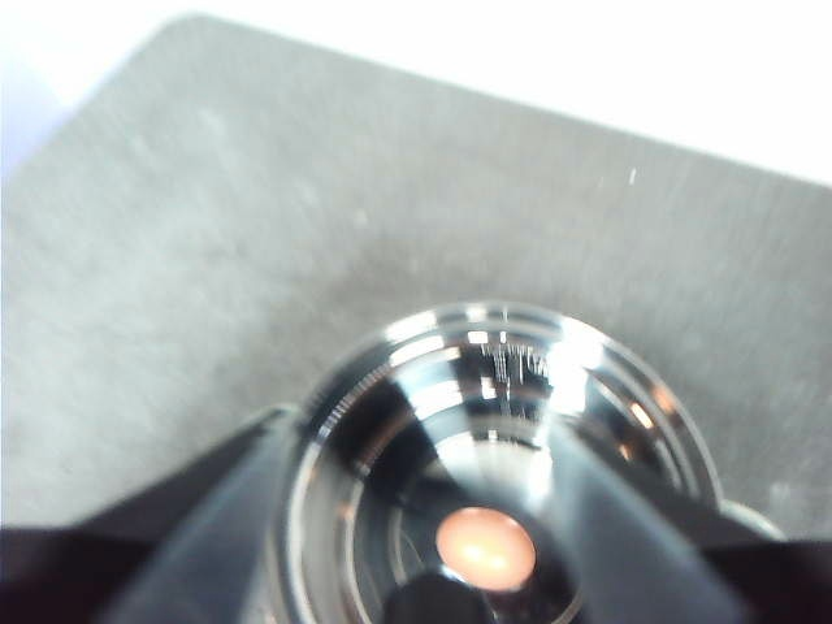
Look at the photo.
EE-frame delta to the egg at x=484, y=547: right 3.9 cm / down 21.3 cm / forward 18.8 cm
forward distance from the fingertips along the gripper's axis to the open pot at x=507, y=443: 24.4 cm
lateral gap from the gripper to the open pot at x=507, y=443: right 5.9 cm
